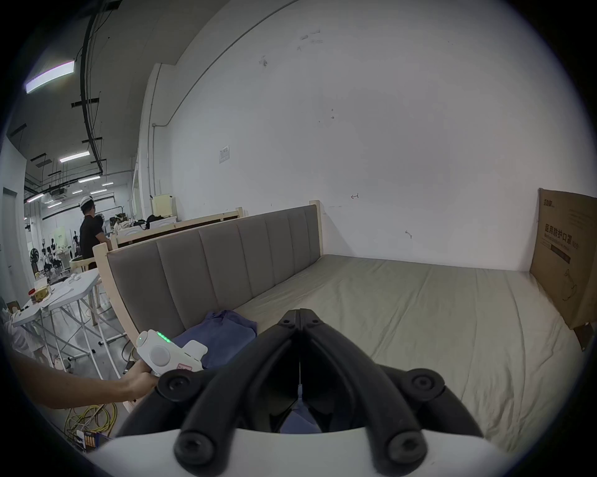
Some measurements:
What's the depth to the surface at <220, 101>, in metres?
1.546 metres
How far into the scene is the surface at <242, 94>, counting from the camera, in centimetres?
133.8 centimetres
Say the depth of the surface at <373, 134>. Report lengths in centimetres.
85.8 centimetres
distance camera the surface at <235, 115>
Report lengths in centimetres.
146.6 centimetres
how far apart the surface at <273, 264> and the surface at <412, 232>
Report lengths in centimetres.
78.8 centimetres
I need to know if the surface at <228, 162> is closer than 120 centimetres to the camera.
no
